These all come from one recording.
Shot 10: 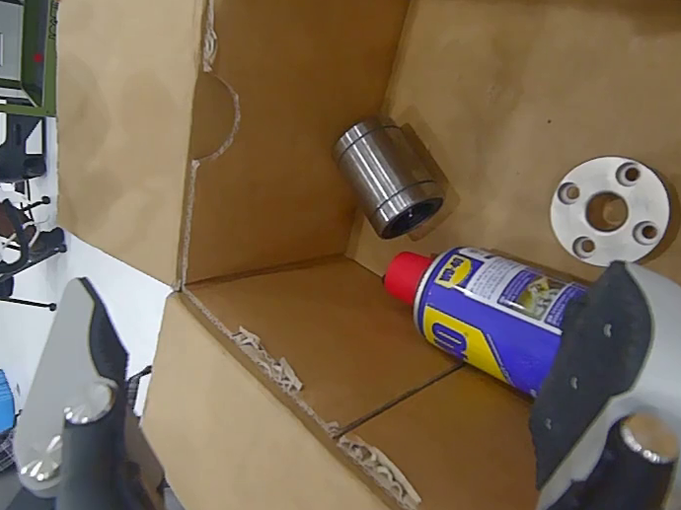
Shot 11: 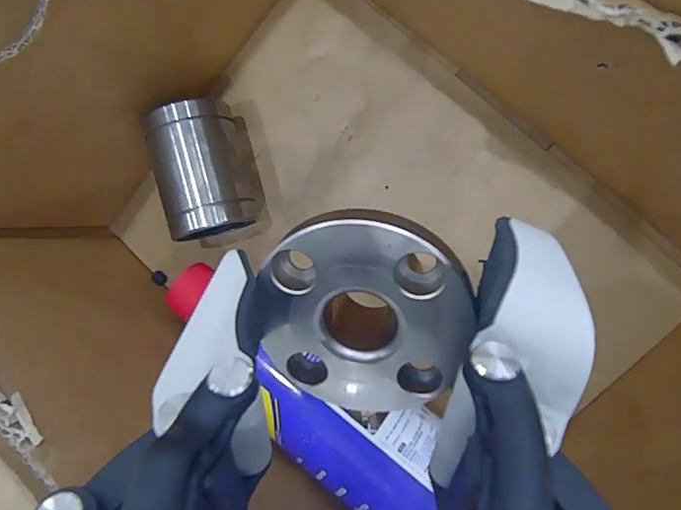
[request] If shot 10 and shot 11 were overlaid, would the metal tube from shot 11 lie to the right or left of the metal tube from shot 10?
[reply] left
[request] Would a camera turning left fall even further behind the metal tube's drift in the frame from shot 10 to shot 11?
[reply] no
